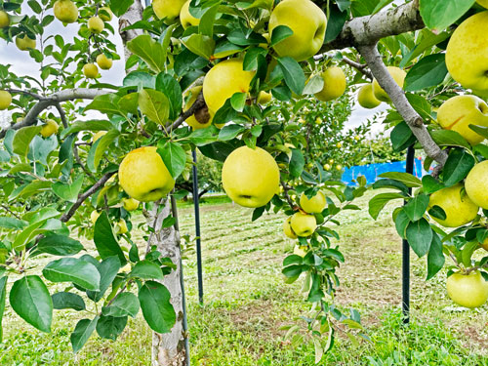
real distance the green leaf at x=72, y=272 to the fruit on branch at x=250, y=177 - 28.8 cm
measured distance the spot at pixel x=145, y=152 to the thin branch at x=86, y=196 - 16.2 cm
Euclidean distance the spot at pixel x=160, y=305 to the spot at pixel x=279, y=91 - 38.9 cm
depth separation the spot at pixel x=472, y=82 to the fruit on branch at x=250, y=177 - 11.6 cm
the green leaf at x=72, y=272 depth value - 59.1 cm
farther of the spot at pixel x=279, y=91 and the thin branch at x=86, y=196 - the thin branch at x=86, y=196
